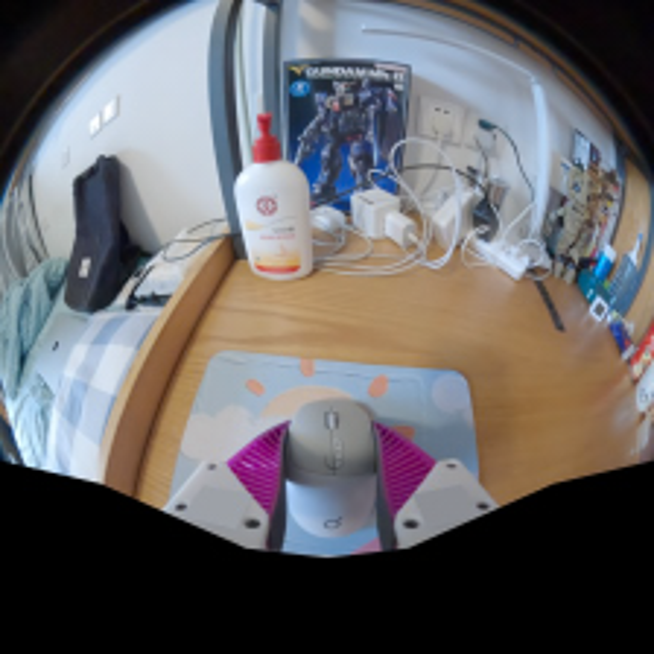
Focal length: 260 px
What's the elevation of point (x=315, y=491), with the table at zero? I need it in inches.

About 2.2 in.

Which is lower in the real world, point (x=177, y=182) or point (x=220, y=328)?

Point (x=220, y=328).

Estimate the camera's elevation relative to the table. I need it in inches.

About 8.2 in.

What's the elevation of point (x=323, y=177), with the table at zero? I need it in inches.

About 3.0 in.

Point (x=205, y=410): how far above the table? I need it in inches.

About 0.0 in.

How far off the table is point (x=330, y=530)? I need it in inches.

About 0.8 in.

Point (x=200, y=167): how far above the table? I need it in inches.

About 4.0 in.

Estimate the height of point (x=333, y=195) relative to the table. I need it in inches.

About 1.7 in.

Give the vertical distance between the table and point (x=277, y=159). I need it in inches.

About 6.0 in.

